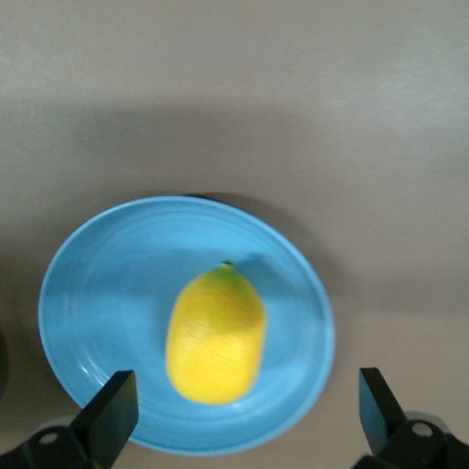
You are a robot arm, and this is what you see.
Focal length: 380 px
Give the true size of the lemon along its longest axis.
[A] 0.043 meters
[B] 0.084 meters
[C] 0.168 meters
B
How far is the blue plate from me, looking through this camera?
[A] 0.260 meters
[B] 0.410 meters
A
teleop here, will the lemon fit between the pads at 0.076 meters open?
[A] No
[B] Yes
B
